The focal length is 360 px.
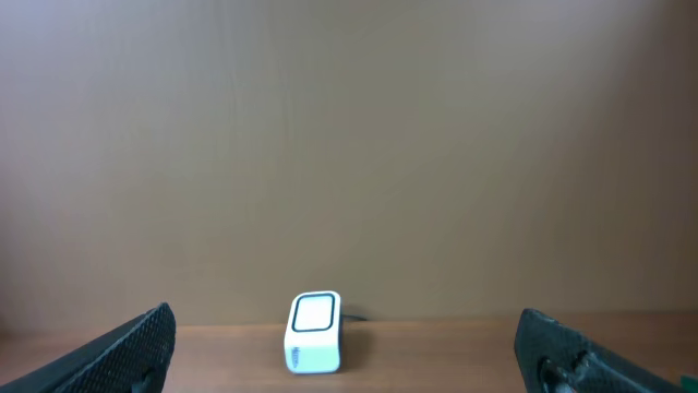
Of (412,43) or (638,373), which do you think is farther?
(412,43)

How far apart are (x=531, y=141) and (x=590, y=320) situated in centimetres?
32.5

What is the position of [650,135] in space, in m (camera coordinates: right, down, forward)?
(0.470, -0.092, 0.539)

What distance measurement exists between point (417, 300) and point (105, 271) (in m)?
0.682

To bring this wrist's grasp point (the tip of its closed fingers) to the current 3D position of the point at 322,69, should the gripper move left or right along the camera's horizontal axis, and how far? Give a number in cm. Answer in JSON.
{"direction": "left", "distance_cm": 3.9}

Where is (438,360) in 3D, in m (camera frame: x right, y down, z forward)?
(0.147, 0.261, 0.556)

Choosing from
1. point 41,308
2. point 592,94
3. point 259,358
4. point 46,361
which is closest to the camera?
point 592,94

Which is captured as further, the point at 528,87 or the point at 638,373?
the point at 528,87

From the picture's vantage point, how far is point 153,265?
2.480 ft

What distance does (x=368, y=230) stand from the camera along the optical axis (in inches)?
25.80

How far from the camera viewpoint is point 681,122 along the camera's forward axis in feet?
1.734

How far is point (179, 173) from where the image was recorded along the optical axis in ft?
2.267

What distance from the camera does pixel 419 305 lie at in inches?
26.50

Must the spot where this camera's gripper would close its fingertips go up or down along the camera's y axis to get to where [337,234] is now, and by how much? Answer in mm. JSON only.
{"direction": "down", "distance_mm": 38}

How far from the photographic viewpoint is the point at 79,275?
79.8 centimetres

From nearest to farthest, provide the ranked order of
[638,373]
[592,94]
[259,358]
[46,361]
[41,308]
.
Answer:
[638,373], [592,94], [259,358], [46,361], [41,308]

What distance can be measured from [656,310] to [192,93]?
35.40 inches

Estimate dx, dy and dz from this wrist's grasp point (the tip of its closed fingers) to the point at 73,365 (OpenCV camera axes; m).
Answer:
(-0.048, -0.005, -0.032)

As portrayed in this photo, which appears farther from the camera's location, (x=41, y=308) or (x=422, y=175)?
(x=41, y=308)

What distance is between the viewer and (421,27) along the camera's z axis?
1.819 feet

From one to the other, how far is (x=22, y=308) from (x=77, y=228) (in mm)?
293

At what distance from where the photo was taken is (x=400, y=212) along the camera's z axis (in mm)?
636

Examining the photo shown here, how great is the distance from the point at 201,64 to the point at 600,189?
0.711 meters

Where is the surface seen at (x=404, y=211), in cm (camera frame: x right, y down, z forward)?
(10.4, 2.8, 63.5)

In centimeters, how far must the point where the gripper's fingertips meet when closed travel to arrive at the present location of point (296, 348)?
51.9

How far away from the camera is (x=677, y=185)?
549mm

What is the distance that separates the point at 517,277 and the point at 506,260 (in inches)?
1.54
